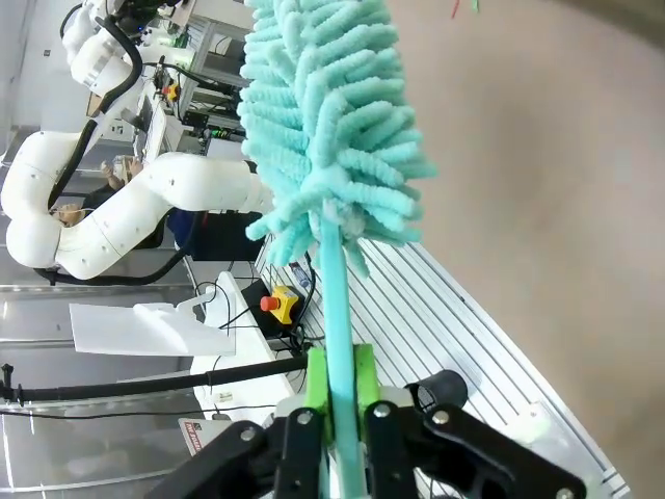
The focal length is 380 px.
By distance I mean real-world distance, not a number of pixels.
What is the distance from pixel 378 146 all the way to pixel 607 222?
0.344 meters

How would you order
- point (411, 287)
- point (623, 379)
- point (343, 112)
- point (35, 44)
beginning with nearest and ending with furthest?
point (343, 112), point (623, 379), point (411, 287), point (35, 44)

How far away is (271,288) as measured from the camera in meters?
1.089

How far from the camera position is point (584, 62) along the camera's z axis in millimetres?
334

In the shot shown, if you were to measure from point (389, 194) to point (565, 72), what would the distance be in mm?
405

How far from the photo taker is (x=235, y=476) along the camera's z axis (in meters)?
0.089

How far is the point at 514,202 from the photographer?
1.454 ft

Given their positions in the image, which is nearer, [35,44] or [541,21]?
[541,21]

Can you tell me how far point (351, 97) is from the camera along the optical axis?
139 millimetres

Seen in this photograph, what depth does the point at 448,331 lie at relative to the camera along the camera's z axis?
581mm

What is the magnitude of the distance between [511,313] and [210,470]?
44.8 cm

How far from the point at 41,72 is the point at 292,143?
15.896 feet

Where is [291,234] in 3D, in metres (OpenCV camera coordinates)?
(-0.014, -0.011, 0.153)

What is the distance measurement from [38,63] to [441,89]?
465.4cm

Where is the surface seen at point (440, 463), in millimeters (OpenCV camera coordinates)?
(33, 57, 94)

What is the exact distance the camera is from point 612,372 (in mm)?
323

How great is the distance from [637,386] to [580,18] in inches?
17.28

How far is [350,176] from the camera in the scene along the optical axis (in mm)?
141

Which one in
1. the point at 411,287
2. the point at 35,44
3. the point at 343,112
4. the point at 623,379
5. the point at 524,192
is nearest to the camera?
the point at 343,112

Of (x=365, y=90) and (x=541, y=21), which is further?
(x=541, y=21)

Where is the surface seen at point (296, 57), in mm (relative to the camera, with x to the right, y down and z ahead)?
(-12, -86, 144)

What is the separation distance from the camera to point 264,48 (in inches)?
6.05

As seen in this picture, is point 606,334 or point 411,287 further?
point 411,287
